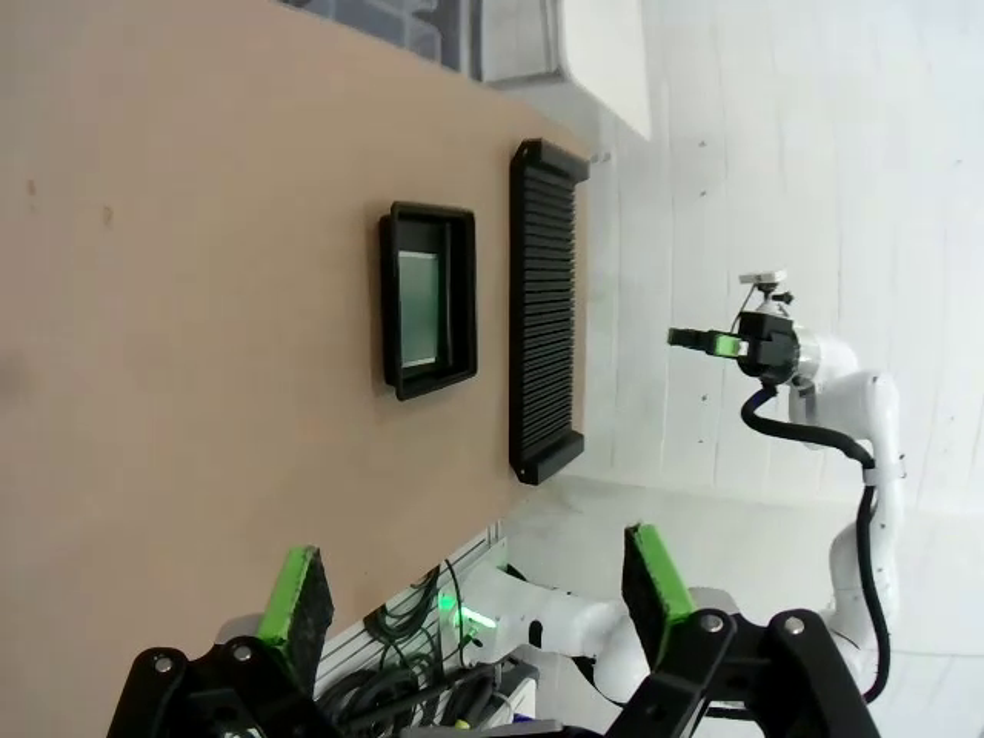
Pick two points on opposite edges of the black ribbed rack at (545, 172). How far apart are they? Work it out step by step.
True size ~ 47.4 cm
Opposite edges: (547, 477), (549, 143)
Size in pixels = sqrt((549 - 547)**2 + (477 - 143)**2) = 334 px
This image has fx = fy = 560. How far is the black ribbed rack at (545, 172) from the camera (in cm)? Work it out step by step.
Distance from the camera = focal length * true size / size in pixels = 560 * 47.4 / 334 = 79.5 cm
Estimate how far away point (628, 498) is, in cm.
192.6
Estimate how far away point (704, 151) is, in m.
1.74
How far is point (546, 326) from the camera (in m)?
0.81
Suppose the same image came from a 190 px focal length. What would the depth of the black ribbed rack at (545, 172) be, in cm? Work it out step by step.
Distance from the camera = focal length * true size / size in pixels = 190 * 47.4 / 334 = 27.0 cm
